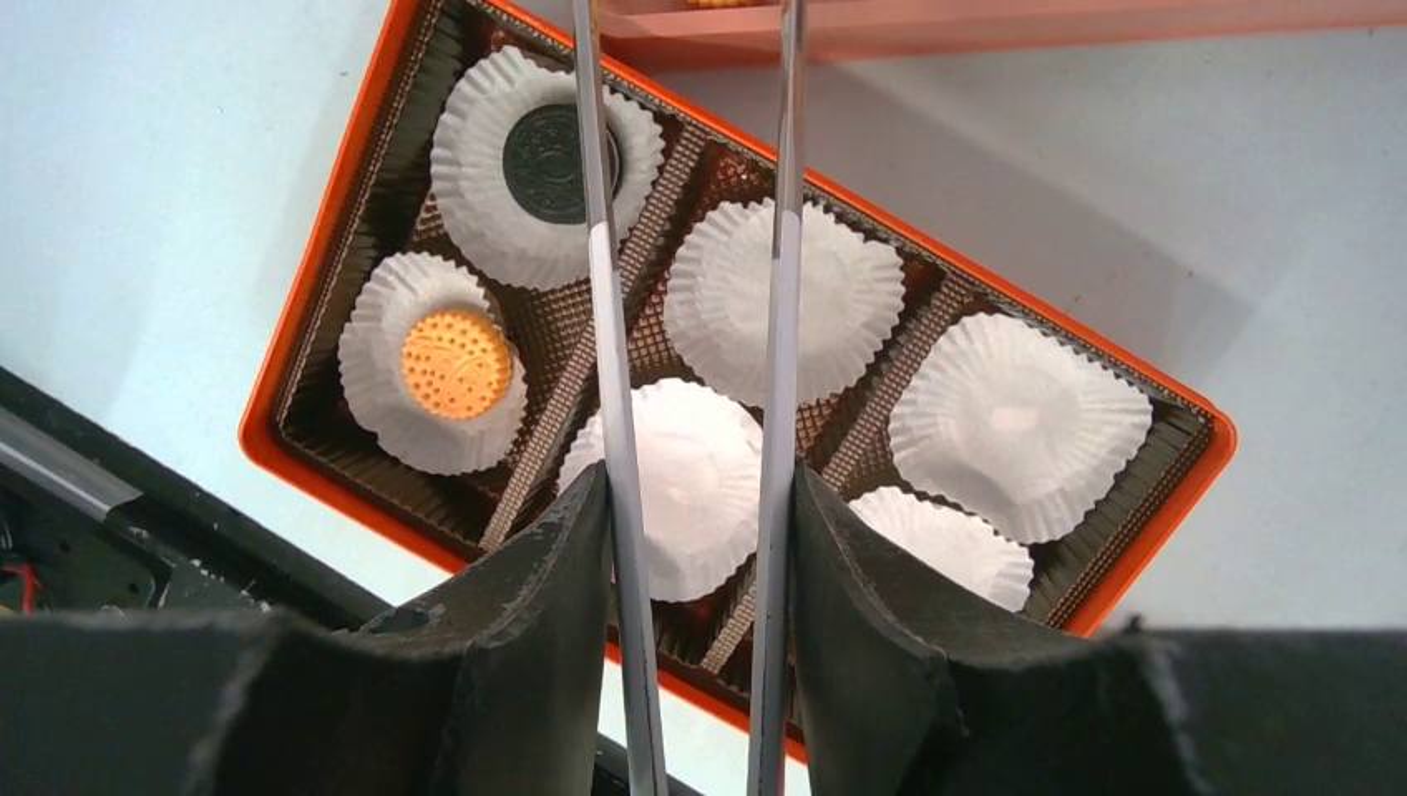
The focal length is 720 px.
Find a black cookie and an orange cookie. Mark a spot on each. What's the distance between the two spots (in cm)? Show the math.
Black cookie: pixel (556, 163), depth ≈ 27.9 cm
Orange cookie: pixel (455, 364), depth ≈ 30.4 cm
Difference across the image ≈ 9.1 cm
Depth difference = 30.4 − 27.9 = 2.5 cm
Distance = √(difference across the image² + depth difference²) = √(9.1² + 2.5²) = 9.4 cm
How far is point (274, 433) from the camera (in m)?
0.287
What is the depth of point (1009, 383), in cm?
29.2
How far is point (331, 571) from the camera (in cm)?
36.4
